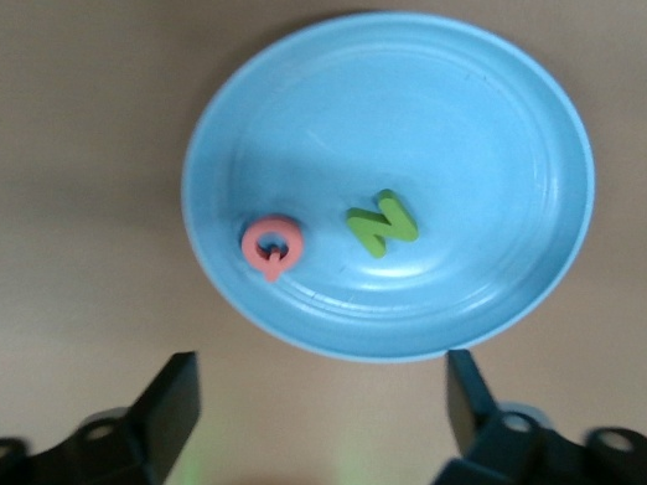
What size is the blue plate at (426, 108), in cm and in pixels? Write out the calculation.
Physical span: about 19.2 cm
Edges: (184, 186), (593, 186)
Apparent span = 593 - 184 = 409 px
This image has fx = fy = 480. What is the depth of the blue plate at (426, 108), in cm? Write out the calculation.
Depth = focal length * physical span / apparent span = 480 * 19.2 / 409 = 22.5 cm
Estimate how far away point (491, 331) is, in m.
0.27
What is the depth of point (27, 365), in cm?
33.0
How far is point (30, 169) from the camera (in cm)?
25.2
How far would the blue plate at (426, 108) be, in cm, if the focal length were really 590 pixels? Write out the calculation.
Depth = focal length * physical span / apparent span = 590 * 19.2 / 409 = 27.7 cm
